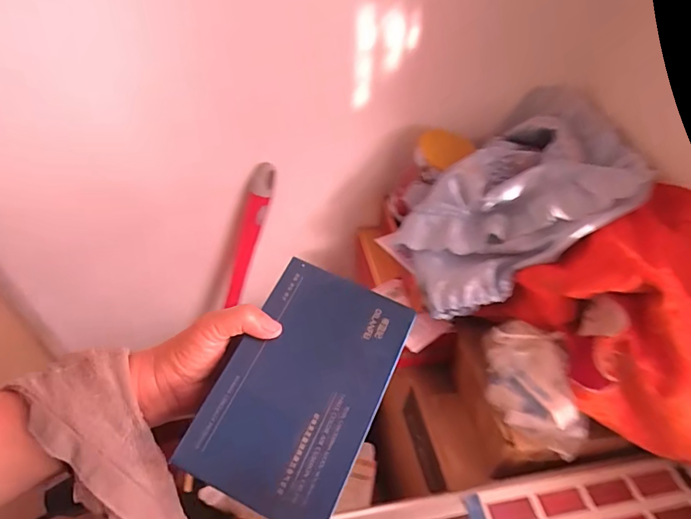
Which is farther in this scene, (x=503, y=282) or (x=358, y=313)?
(x=503, y=282)

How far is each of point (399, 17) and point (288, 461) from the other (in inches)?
22.61

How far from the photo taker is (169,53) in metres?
0.447

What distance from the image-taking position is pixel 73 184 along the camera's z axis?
719mm

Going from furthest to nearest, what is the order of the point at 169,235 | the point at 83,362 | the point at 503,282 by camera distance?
1. the point at 169,235
2. the point at 503,282
3. the point at 83,362

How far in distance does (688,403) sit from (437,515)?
0.925ft

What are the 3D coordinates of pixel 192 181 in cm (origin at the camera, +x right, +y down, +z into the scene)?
(-26.6, -13.6, 76.3)

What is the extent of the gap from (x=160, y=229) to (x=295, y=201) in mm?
266

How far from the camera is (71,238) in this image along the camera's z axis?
2.685ft

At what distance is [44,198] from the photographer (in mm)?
736

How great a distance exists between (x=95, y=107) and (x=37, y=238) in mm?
389

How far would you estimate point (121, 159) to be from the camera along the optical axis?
0.687 meters

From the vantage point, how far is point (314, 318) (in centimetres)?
35.6

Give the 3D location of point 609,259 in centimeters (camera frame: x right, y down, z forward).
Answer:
(27.4, 0.0, 45.7)

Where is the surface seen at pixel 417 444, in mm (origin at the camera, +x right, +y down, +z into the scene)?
(111, 286, 683)

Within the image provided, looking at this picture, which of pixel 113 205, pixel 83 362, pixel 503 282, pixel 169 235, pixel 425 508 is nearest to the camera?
pixel 83 362

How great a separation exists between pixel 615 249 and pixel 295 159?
1.628ft

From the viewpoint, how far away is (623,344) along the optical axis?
0.460 meters

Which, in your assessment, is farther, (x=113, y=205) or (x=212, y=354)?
(x=113, y=205)

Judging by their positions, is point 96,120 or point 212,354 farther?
point 96,120

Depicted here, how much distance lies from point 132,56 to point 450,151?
464 millimetres

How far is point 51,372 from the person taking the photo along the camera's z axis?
1.058 feet

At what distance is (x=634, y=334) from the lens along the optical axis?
17.70 inches
